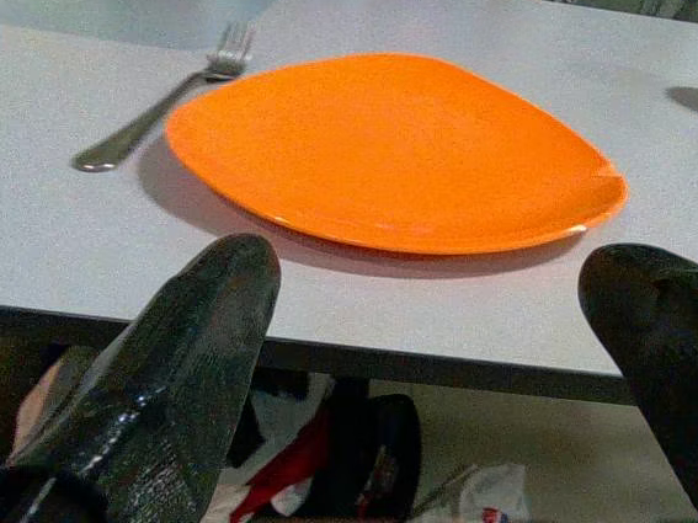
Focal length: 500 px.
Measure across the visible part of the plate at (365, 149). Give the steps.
True size ≈ 22.9 cm
Edge pixels: (165, 127), (624, 178)
Size in the image = √((624 - 165)² + (178 - 127)²) = 462 px
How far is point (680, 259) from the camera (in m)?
0.083
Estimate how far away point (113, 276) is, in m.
0.179
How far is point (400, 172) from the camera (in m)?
0.263
